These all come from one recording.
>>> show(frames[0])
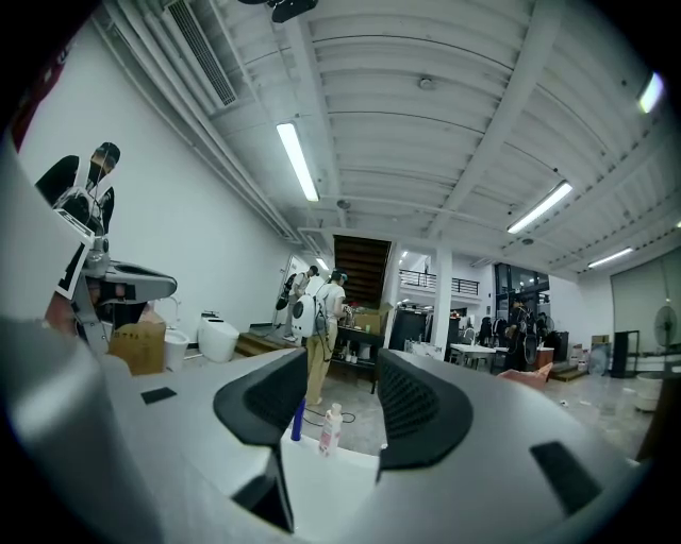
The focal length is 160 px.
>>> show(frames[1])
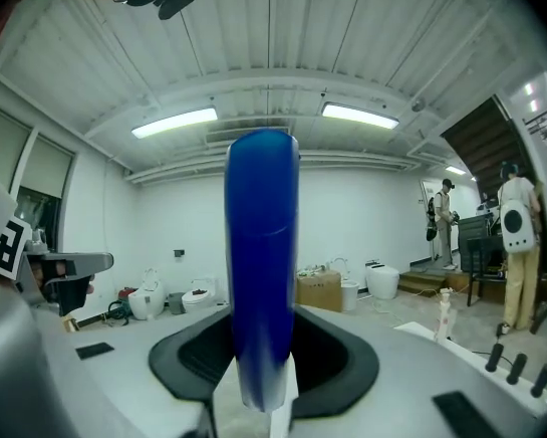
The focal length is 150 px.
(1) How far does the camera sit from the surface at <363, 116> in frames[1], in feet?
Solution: 5.3 feet
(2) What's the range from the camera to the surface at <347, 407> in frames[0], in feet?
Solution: 4.9 feet
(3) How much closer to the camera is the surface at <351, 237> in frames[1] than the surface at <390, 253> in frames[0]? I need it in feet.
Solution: 3.5 feet
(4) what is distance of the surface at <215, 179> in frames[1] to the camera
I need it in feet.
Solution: 9.2 feet
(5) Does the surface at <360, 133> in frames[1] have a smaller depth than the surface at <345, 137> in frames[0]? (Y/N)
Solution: N
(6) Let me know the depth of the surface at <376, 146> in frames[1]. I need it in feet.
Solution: 9.1 feet
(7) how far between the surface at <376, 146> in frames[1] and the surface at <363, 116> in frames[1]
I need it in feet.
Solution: 5.2 feet
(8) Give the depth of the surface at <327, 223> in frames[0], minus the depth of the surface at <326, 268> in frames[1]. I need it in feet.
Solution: 4.5 feet
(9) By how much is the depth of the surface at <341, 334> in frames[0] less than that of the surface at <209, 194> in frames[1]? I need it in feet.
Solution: 1.5 feet
